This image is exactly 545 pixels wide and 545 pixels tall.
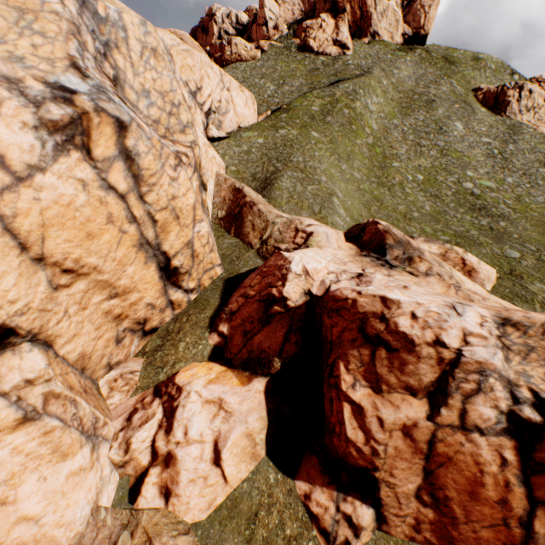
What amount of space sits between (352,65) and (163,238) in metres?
66.7

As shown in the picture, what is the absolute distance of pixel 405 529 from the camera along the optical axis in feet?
32.7

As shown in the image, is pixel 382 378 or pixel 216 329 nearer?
pixel 382 378

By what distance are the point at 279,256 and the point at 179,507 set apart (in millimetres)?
12638

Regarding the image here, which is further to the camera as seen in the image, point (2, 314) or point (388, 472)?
point (388, 472)

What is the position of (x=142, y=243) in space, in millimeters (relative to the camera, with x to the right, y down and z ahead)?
(-6050, -1329, 12695)

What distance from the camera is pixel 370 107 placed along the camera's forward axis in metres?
42.3

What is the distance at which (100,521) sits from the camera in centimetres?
950

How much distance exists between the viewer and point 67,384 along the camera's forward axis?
10.2 meters

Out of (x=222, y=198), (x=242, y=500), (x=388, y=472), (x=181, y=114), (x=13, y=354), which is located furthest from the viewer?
(x=222, y=198)

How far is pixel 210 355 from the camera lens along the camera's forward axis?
49.6ft

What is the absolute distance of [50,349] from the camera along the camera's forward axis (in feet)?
32.1

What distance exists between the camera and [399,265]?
1930 centimetres

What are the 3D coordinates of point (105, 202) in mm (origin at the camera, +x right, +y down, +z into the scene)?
(-6462, -2713, 10523)

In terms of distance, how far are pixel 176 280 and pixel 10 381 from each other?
8.28m

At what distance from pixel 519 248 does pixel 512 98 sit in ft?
144

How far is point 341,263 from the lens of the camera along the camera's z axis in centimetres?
1878

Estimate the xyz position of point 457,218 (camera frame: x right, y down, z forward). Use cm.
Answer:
(1988, -580, 2925)

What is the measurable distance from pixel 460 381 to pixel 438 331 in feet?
6.20

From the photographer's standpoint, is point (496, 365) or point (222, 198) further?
point (222, 198)

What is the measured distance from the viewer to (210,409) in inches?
475

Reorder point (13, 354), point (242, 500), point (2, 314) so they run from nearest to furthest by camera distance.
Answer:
point (2, 314) < point (13, 354) < point (242, 500)

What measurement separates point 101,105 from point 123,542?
49.2 feet
